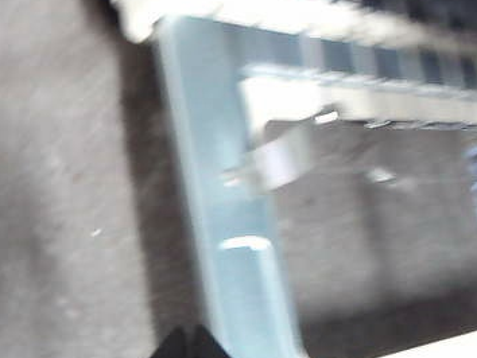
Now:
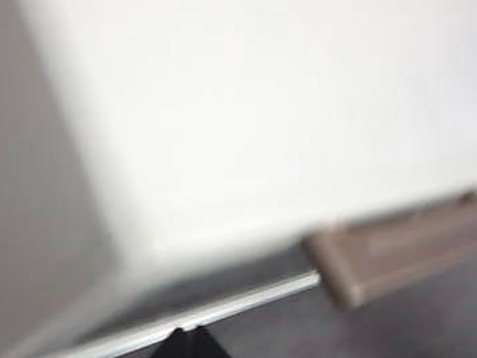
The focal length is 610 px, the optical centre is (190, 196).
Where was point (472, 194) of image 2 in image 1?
out of view
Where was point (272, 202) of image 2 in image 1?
out of view
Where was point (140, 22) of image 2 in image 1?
out of view
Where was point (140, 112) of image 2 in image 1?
out of view
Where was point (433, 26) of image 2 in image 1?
out of view
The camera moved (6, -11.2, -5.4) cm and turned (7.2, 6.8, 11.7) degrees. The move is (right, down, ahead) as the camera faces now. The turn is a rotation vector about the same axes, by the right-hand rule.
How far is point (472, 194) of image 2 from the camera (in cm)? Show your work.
Match in image 1: out of view, so can't triangulate
Depth by eye ≈ 27.2 cm
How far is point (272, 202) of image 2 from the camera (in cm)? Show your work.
Match in image 1: out of view, so can't triangulate
Depth by eye ≈ 16.9 cm
